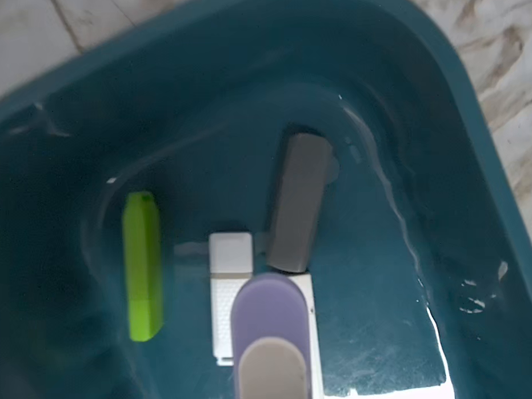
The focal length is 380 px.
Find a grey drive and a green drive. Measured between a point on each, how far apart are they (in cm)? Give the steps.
Grey drive: pixel (299, 202), depth ≈ 16.3 cm
Green drive: pixel (143, 273), depth ≈ 15.9 cm
Offset across the image ≈ 7.1 cm
Depth offset = 16.3 - 15.9 = 0.4 cm
Straight-line distance = √(offset across the image² + depth offset²) = √(7.1² + 0.4²) = 7.1 cm
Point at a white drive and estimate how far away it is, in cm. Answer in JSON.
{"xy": [231, 252], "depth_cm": 16.5}
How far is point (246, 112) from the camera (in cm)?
16.5
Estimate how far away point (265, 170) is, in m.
0.17
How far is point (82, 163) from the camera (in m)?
0.15
